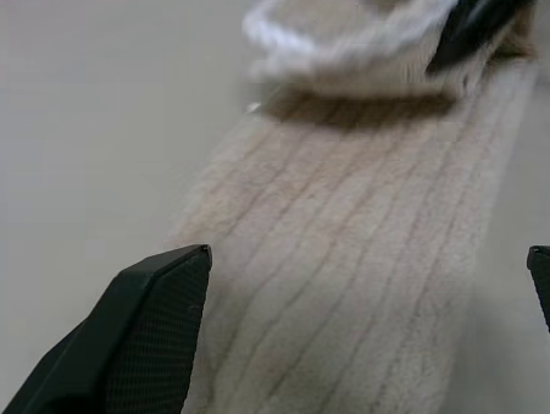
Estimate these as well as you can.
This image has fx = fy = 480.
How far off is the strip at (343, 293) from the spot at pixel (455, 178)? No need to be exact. In the real scene, the spot at pixel (455, 178) and the strip at (343, 293) are separated by 6cm, point to point.
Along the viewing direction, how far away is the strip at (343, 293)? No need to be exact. Looking through the camera, the strip at (343, 293) is about 13cm away.
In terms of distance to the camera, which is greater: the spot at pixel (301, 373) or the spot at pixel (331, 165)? Depth comparison of the spot at pixel (301, 373) and the spot at pixel (331, 165): the farther is the spot at pixel (331, 165).
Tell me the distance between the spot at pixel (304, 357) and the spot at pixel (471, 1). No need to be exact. distance from the spot at pixel (304, 357) to the spot at pixel (471, 1) is roughly 12cm
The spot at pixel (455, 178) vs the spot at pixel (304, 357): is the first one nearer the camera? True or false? False.
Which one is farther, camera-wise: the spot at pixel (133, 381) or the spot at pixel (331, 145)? Between the spot at pixel (133, 381) and the spot at pixel (331, 145), the greater distance from the camera belongs to the spot at pixel (331, 145).
